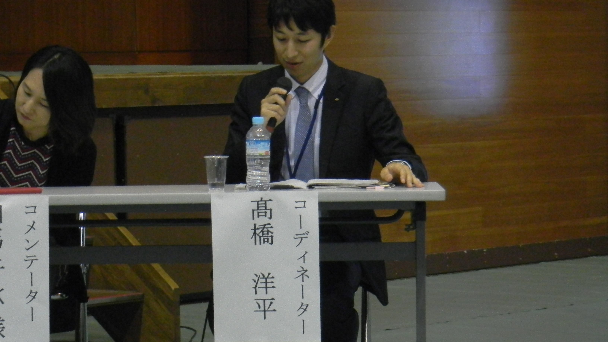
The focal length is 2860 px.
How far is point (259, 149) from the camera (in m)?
8.066
